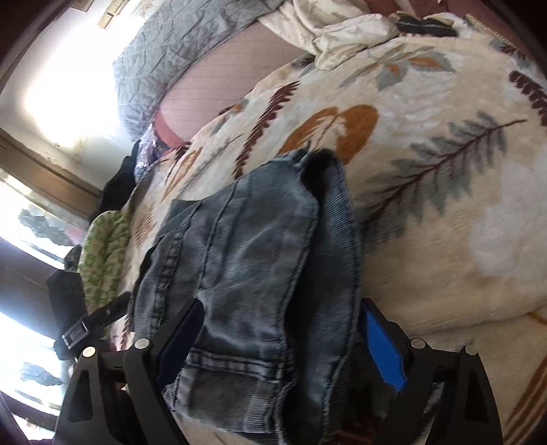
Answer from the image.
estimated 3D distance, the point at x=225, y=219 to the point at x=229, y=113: 0.410m
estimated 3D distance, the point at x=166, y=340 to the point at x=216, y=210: 0.106m
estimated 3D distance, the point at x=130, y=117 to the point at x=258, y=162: 0.592m
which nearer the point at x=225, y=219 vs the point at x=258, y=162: The point at x=225, y=219
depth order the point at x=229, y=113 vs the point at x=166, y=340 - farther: The point at x=229, y=113
